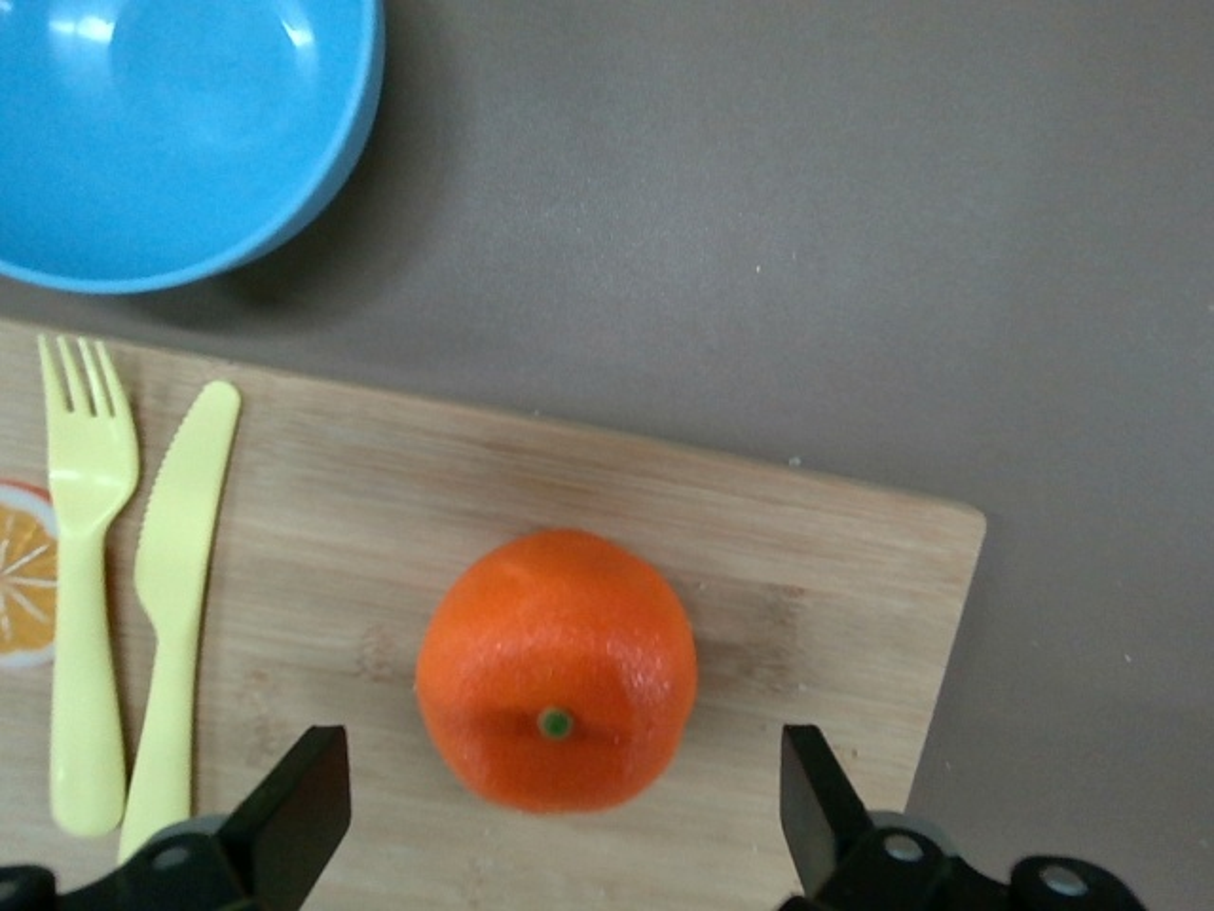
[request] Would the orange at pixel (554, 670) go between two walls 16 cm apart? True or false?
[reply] true
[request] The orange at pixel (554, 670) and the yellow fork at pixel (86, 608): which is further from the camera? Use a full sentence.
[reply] Between the orange at pixel (554, 670) and the yellow fork at pixel (86, 608), the more distant from the lens is the yellow fork.
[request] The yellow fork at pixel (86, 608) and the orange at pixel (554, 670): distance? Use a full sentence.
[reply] The straight-line distance between the yellow fork at pixel (86, 608) and the orange at pixel (554, 670) is 15.4 cm.
